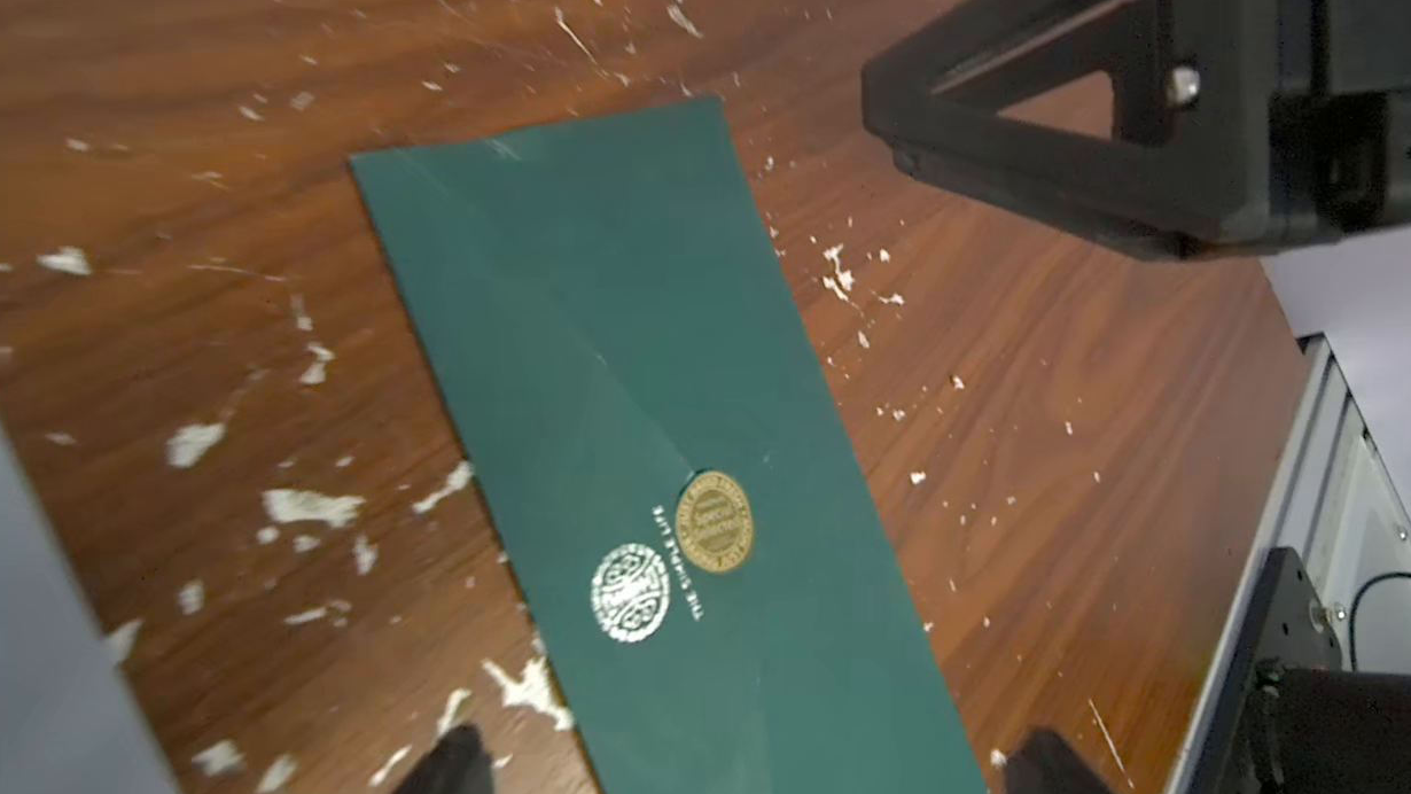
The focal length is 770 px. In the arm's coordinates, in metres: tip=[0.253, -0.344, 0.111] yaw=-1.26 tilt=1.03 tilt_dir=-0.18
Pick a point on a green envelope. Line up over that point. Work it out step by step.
Green envelope: pixel (600, 305)
Spot straight below the gripper: (481, 705)
Gap right in the picture ≈ 0.018 m
Gap up in the picture ≈ 0.087 m
Picture right, in the arm's axes = (cos(yaw), sin(yaw)) = (cos(-1.26), sin(-1.26)) = (0.306, -0.952)
Picture up, in the arm's axes = (-sin(yaw), cos(yaw)) = (0.952, 0.306)
Move = gap right * picture right + gap up * picture up = 0.018 * (0.306, -0.952) + 0.087 * (0.952, 0.306) = (0.088, 0.009) m
Goal = tip + move = (0.253, -0.344) + (0.088, 0.009) = (0.341, -0.335) m
Length of the move = sqrt(0.088^2 + 0.009^2) = 0.088 m
Lined up before the move (within 0.02 m)? 0.088 >= 0.02, so no
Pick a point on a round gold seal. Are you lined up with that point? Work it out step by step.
Round gold seal: pixel (715, 529)
Spot straight below the gripper: (481, 705)
Gap right in the picture ≈ 0.058 m
Gap up in the picture ≈ 0.037 m
Picture right, in the arm's axes = (cos(yaw), sin(yaw)) = (cos(-1.26), sin(-1.26)) = (0.306, -0.952)
Picture up, in the arm's axes = (-sin(yaw), cos(yaw)) = (0.952, 0.306)
Move = gap right * picture right + gap up * picture up = 0.058 * (0.306, -0.952) + 0.037 * (0.952, 0.306) = (0.053, -0.044) m
Goal = tip + move = (0.253, -0.344) + (0.053, -0.044) = (0.306, -0.388) m
Length of the move = sqrt(0.053^2 + (-0.044)^2) = 0.069 m
Lined up (within 0.02 m)? 0.069 >= 0.02, so no
